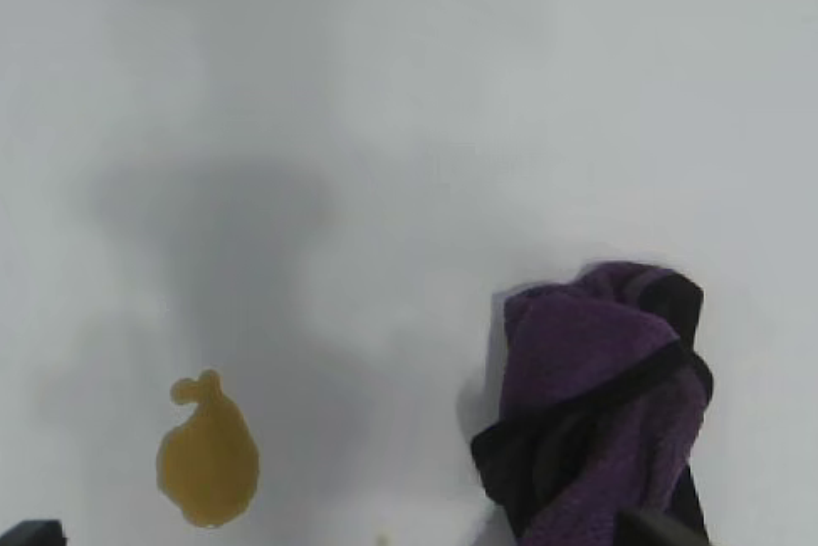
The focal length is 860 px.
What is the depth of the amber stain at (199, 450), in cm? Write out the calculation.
Real size ≈ 5.6 cm
Edges: (171, 387), (232, 520)
Size in pixels = √((232 - 171)² + (520 - 387)²) = 146 px
Distance = focal length · real size / size in pixels = 860 · 5.6 / 146 = 33.0 cm
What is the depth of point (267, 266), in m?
0.324
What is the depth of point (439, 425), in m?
0.297
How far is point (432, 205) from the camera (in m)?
0.305
